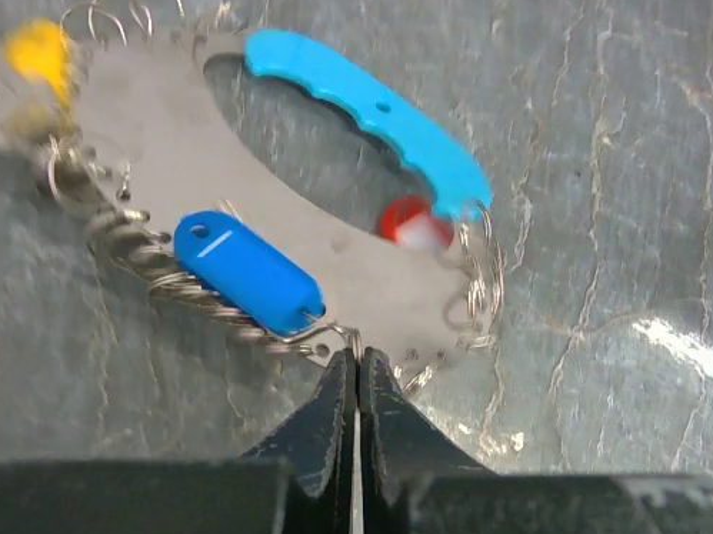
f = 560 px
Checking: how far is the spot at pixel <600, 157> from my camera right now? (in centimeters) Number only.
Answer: 27.5
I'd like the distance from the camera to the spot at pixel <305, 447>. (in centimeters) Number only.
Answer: 8.3
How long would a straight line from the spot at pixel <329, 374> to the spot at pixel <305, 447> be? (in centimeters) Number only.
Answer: 4.2
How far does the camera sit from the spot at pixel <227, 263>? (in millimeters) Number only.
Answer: 163
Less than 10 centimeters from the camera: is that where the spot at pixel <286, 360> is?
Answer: No.
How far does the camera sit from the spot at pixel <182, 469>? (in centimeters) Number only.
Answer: 3.4
